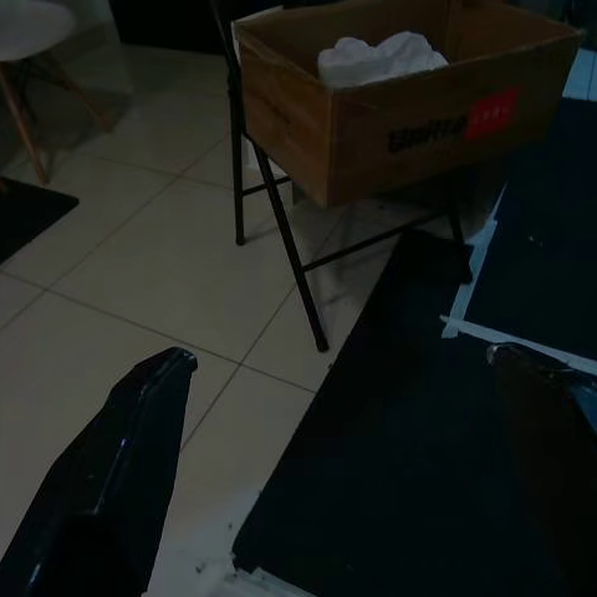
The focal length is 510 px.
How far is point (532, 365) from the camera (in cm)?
9.4
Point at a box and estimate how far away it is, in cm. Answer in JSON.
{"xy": [403, 112], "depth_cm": 69.0}
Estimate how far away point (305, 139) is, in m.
0.735
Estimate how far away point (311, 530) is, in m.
0.803
